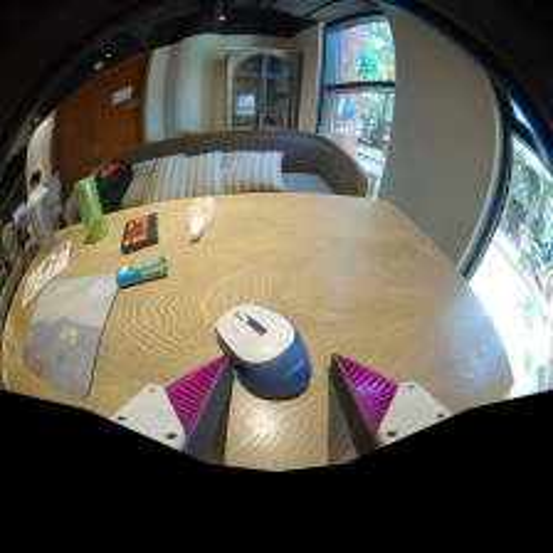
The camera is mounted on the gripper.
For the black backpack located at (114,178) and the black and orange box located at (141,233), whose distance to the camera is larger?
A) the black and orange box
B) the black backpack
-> B
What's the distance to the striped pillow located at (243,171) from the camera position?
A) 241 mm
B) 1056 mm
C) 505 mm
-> B
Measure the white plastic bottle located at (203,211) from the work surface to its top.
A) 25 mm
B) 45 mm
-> A
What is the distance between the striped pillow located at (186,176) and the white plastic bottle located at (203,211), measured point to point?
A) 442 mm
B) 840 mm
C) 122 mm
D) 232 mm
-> B
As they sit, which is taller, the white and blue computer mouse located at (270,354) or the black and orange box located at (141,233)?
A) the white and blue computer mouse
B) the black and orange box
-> A
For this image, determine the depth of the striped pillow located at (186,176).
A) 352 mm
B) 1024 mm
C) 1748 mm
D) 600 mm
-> B
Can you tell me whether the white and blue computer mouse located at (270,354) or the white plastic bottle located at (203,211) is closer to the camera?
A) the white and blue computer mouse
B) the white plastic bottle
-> A
